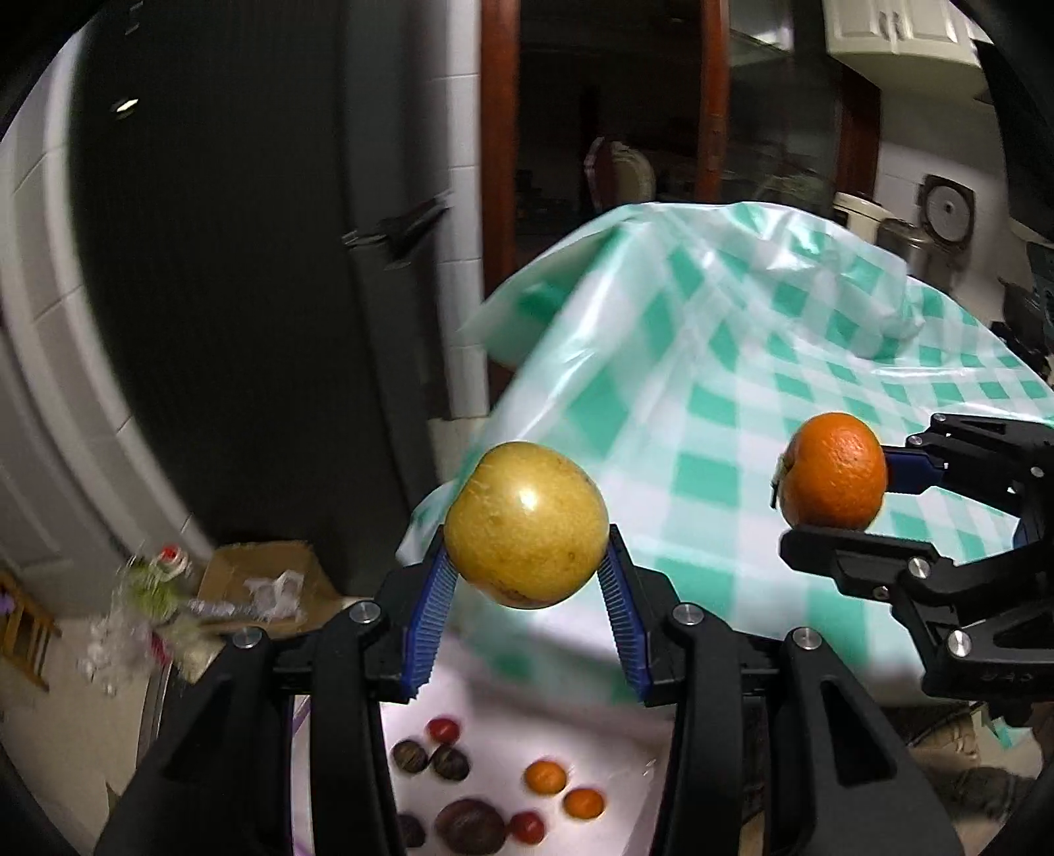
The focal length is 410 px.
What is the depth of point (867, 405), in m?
0.407
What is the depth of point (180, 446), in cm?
56.0
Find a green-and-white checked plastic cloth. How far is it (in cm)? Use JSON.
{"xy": [758, 369], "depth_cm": 45.8}
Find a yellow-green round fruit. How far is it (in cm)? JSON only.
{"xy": [526, 524], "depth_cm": 9.3}
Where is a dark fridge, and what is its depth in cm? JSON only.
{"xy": [264, 264], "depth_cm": 40.4}
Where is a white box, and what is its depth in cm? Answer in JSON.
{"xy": [620, 758], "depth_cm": 30.5}
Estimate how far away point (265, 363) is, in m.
0.492
